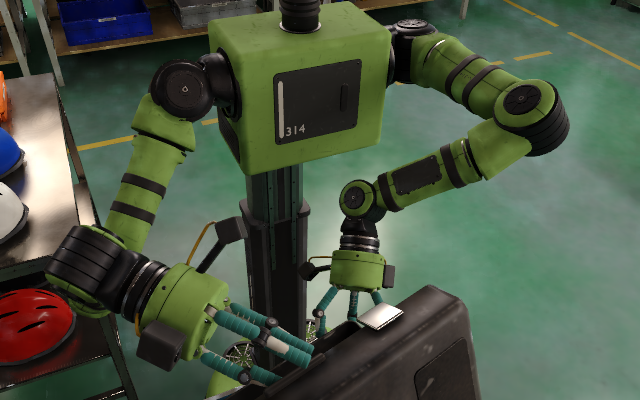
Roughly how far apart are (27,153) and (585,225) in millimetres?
2399

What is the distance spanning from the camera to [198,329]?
49.4 centimetres

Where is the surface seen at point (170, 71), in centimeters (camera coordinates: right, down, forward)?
(-22.2, -19.1, 80.4)

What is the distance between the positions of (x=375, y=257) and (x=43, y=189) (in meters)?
1.040

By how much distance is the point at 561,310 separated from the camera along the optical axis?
221.9cm

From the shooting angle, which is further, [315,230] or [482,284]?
[315,230]

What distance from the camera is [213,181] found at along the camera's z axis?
9.269 feet

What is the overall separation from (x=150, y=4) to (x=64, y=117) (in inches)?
98.40

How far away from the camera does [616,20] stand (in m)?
4.714

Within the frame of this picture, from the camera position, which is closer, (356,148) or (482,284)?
(356,148)

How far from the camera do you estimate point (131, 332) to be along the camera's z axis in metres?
2.086

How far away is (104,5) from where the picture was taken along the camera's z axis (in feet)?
12.679

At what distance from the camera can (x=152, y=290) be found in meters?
0.508

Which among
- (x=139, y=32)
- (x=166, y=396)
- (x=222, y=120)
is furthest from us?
(x=139, y=32)

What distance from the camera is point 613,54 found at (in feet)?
13.665

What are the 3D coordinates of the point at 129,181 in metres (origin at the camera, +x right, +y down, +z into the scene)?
(-0.280, -0.027, 0.796)

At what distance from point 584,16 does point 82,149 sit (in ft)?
13.996

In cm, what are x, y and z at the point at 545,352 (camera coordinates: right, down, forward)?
(85.8, 58.0, 206.1)

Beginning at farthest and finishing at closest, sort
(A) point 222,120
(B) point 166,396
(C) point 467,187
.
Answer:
(C) point 467,187
(B) point 166,396
(A) point 222,120

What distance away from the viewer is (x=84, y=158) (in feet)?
9.694

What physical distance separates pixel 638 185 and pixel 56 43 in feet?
12.009

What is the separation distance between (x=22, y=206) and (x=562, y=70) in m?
3.725

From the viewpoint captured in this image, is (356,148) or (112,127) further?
(112,127)
